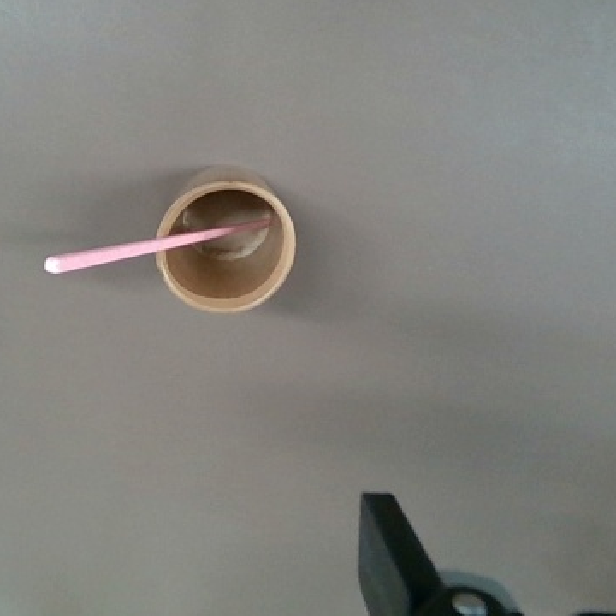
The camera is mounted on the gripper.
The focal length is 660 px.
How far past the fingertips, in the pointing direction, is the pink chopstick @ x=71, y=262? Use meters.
0.161 meters

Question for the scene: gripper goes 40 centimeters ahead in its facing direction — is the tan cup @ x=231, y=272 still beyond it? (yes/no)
No

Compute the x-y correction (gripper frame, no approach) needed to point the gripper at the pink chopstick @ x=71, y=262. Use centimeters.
Left: 5.6 centimeters, then up: 4.3 centimeters

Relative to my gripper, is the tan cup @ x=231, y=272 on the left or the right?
Right

